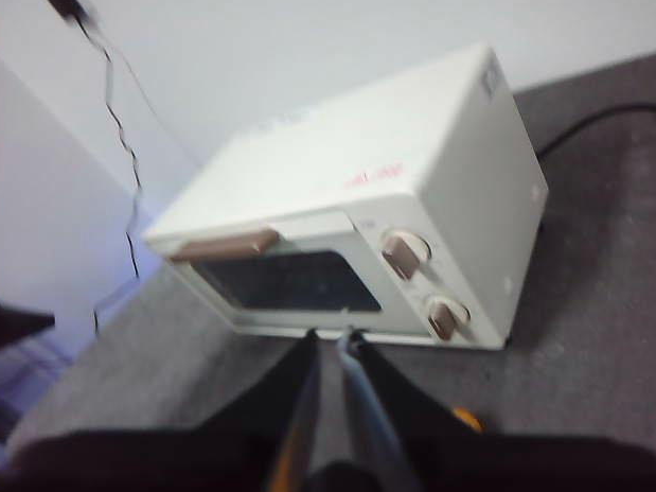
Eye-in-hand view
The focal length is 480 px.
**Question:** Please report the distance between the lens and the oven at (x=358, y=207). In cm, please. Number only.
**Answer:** 33.9

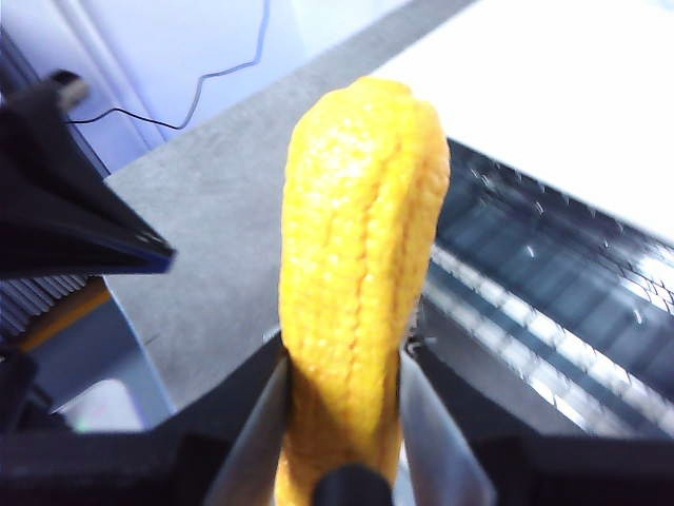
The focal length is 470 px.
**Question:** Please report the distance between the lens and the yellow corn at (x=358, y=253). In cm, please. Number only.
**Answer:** 10.1

